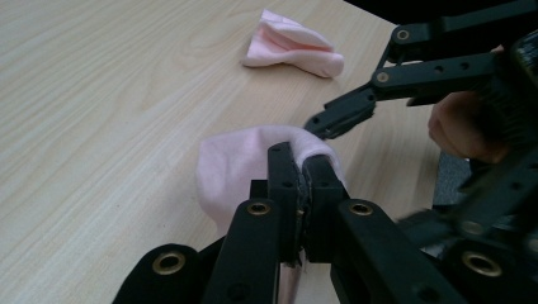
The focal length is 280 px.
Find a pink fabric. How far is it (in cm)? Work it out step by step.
Pixel: (284, 43)
Endpoints: (252, 36), (340, 72)
Size in pixels = sqrt((340 - 252)^2 + (72 - 36)^2) = 95 px
True size ≈ 9.0 cm
Depth = focal length * true size / size in pixels = 280 * 9.0 / 95 = 26.5 cm
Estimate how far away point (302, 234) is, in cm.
8.1
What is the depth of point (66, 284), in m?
0.150
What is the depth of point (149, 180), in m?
0.190
